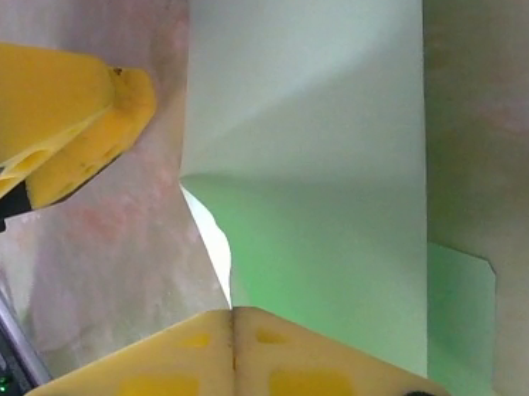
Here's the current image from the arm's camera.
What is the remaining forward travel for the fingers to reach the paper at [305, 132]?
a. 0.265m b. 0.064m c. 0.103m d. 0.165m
b
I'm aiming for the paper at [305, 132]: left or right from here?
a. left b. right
b
